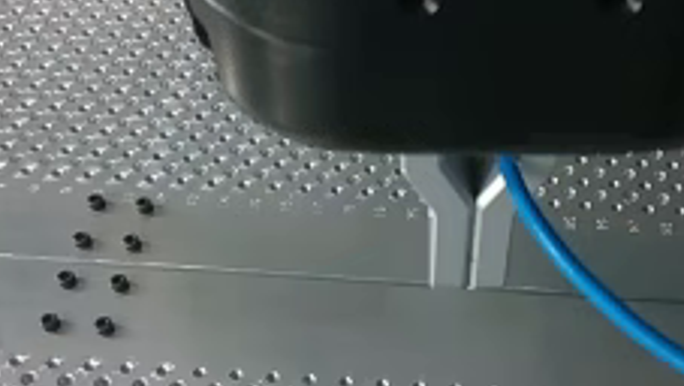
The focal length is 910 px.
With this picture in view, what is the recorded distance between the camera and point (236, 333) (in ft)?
1.700

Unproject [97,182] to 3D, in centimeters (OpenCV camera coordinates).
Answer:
(-15.6, -0.6, 59.9)

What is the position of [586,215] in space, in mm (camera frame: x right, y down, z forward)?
(154, 14, 569)

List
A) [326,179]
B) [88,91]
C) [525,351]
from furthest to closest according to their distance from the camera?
[88,91]
[326,179]
[525,351]

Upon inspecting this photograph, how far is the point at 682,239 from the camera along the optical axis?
555 millimetres

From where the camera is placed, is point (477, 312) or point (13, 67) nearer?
point (477, 312)

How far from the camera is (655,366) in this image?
495mm

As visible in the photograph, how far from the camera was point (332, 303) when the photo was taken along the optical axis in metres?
0.530

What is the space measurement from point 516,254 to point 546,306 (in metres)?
0.041

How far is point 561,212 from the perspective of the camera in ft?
1.876

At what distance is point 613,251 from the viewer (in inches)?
21.63

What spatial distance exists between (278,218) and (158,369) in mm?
122

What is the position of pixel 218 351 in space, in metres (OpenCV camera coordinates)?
(-0.068, 0.088, 0.510)

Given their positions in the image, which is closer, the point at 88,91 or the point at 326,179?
the point at 326,179

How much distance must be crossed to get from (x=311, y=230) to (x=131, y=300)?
11.4 centimetres

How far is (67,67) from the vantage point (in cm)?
67.5

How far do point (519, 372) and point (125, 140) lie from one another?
1.002 ft

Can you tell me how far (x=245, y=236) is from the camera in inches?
22.27

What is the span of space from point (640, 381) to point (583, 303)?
57mm

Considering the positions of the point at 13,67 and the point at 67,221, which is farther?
the point at 13,67

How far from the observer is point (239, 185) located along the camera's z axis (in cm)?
59.5

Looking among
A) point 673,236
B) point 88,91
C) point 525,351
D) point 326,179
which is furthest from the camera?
point 88,91

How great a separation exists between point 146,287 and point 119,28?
24.7 cm
